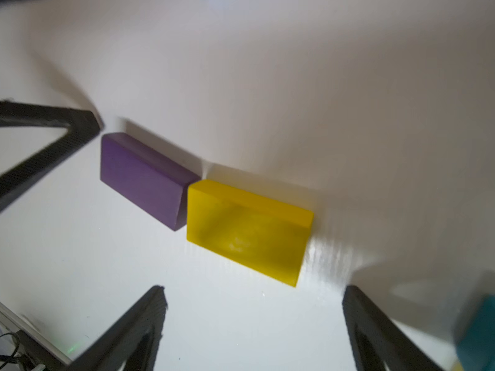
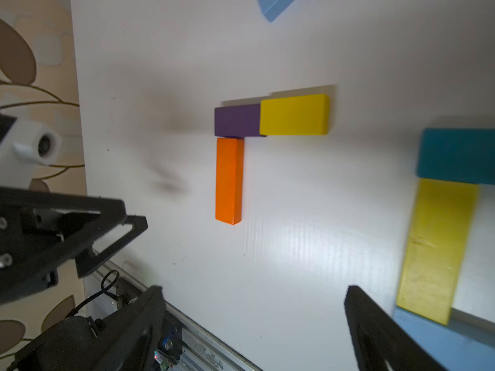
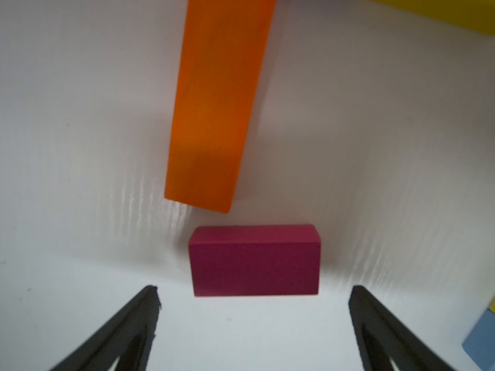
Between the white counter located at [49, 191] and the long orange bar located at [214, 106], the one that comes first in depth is the long orange bar.
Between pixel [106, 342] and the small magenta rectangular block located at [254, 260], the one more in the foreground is pixel [106, 342].
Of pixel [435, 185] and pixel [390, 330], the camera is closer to pixel [390, 330].
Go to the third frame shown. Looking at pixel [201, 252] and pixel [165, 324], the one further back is pixel [165, 324].
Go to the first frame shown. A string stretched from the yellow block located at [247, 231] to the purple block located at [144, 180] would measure 6.2 cm.
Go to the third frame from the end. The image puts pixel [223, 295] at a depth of 13.1 cm.
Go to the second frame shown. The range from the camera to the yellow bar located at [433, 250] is 13.8 cm.
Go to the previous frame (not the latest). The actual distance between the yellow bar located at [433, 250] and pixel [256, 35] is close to 22.3 cm.
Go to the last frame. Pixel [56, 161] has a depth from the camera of 9.8 cm.
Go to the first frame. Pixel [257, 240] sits 9.2 cm from the camera.
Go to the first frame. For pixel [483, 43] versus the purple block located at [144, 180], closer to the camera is pixel [483, 43].
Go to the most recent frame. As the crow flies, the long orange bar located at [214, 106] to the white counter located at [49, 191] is 9.1 cm.
